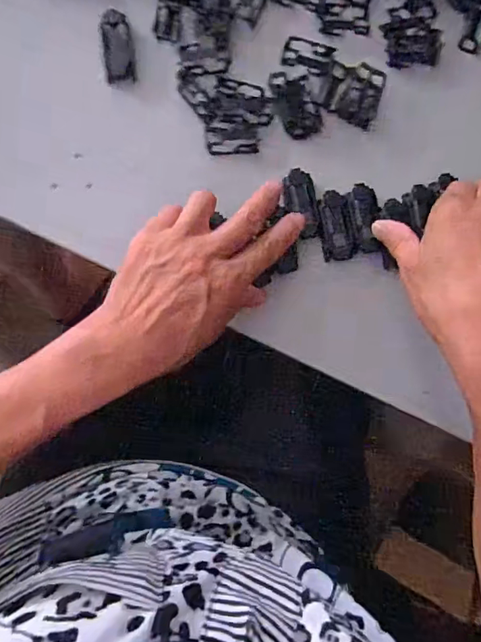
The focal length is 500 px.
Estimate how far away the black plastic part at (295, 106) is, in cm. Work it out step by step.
Edges: (279, 71), (306, 139)
Actual size ~ 5.3 cm
Size in pixels = sqrt((306 - 279)**2 + (139 - 71)**2) = 73 px
Depth = focal length * actual size / size in pixels = 500 * 5.3 / 73 = 36.3 cm
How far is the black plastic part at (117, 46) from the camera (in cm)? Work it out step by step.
Edges: (112, 8), (123, 83)
Actual size ~ 5.6 cm
Size in pixels = sqrt((123 - 112)**2 + (83 - 8)**2) = 76 px
Depth = focal length * actual size / size in pixels = 500 * 5.6 / 76 = 36.8 cm
